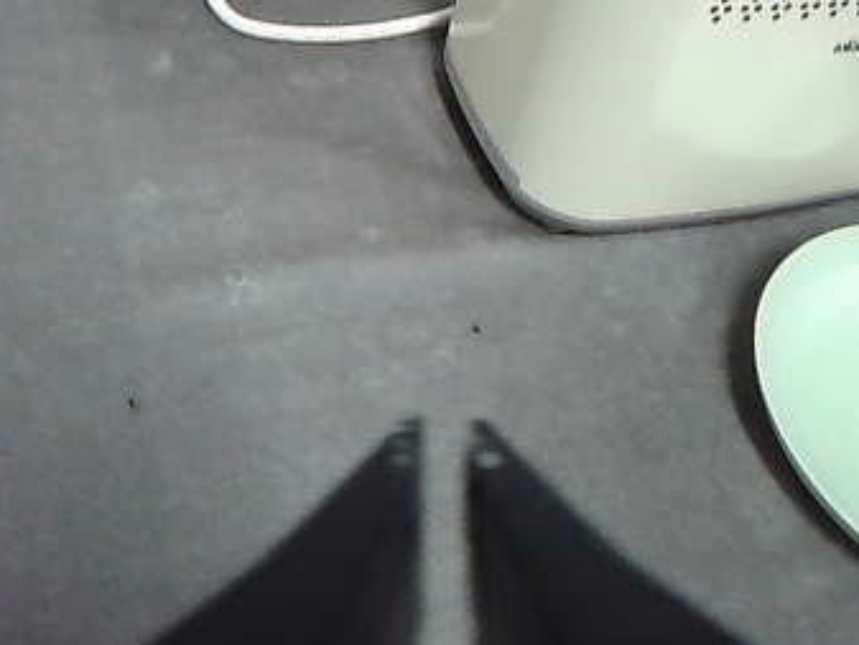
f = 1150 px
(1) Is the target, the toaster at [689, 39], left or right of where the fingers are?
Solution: right
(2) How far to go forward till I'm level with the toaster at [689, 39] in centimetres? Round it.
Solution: 32 centimeters
